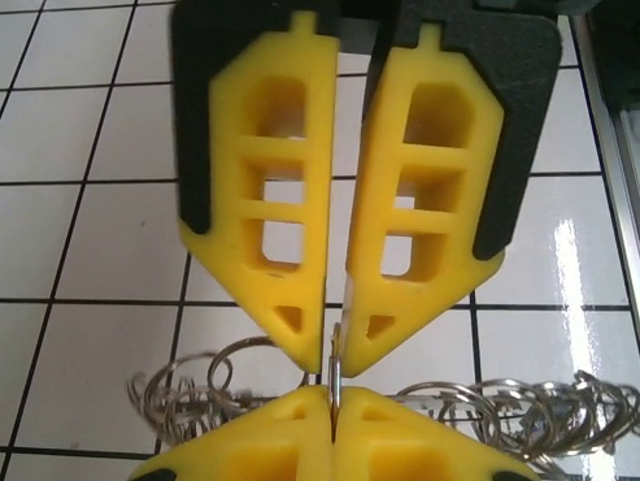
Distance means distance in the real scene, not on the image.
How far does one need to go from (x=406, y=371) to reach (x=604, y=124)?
240 millimetres

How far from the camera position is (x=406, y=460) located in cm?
7.3

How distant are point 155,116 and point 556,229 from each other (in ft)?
1.08

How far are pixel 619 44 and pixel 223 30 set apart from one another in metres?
0.42

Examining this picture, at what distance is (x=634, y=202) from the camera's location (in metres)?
0.35

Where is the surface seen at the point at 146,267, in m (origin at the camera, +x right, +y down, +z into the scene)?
(-0.127, 0.019, 0.378)

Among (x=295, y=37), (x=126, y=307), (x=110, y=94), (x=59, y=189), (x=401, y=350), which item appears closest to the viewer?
(x=295, y=37)

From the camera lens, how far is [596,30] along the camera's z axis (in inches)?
15.95

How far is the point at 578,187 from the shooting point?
361 mm

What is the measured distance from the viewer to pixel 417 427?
7.6cm

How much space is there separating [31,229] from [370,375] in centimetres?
28.6

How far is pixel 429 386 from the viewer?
313mm

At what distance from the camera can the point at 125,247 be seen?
0.39 m

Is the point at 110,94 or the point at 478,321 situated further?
the point at 110,94

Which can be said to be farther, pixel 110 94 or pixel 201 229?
pixel 110 94

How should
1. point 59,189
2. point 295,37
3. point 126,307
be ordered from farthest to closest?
1. point 59,189
2. point 126,307
3. point 295,37

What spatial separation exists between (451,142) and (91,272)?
1.161 feet

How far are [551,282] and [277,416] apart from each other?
303 mm

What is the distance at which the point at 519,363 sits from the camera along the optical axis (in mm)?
319

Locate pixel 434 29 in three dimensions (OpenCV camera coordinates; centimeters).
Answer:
(1.7, -3.2, 7.6)

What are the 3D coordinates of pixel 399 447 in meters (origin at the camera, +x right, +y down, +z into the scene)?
(0.011, 0.029, 0.072)

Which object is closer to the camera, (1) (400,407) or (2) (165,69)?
(1) (400,407)

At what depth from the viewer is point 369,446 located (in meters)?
0.07
